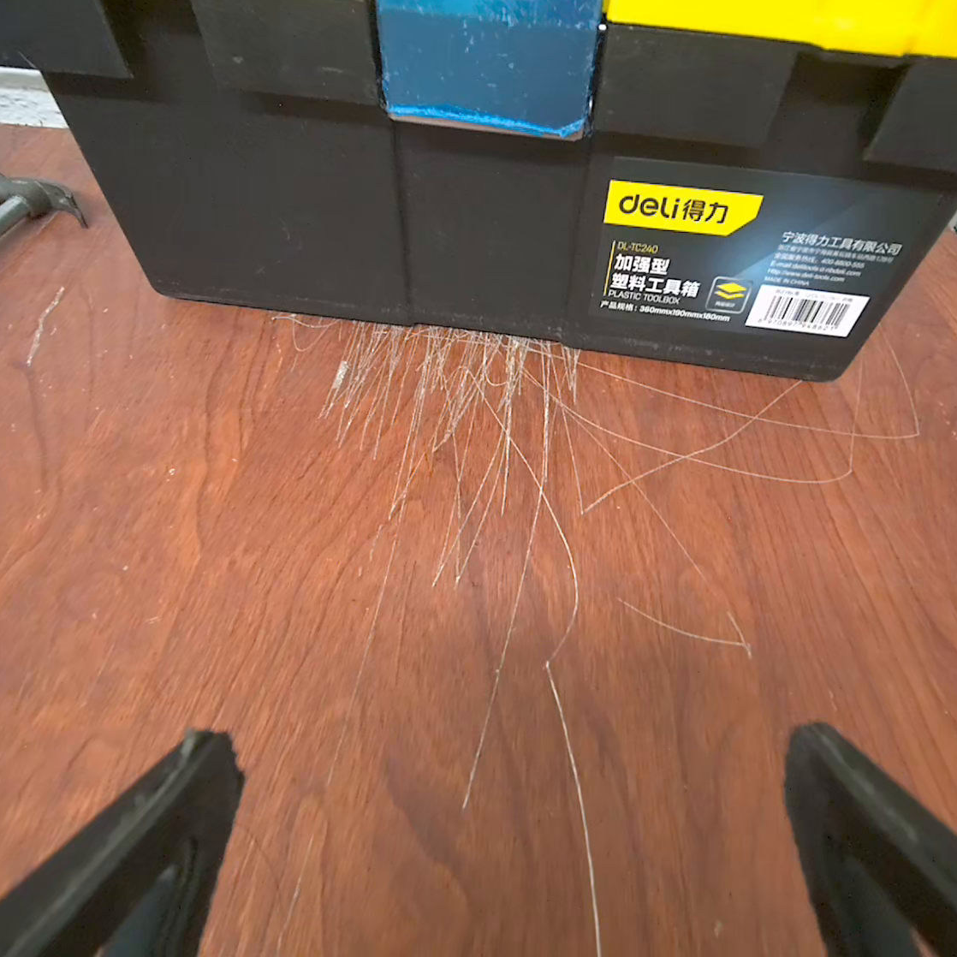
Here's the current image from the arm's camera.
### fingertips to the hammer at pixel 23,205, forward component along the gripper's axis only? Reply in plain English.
Along the tool axis, the hammer at pixel 23,205 sits beyond the tool tip by 9.8 in.

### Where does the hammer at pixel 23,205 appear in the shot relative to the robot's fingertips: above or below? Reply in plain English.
The hammer at pixel 23,205 appears above the robot's fingertips in the shot.

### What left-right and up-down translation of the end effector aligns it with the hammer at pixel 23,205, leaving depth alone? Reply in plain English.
Getting the TCP in line with the hammer at pixel 23,205 takes 10.2 in left and 2.2 in up.

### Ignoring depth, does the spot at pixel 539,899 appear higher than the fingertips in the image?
No.

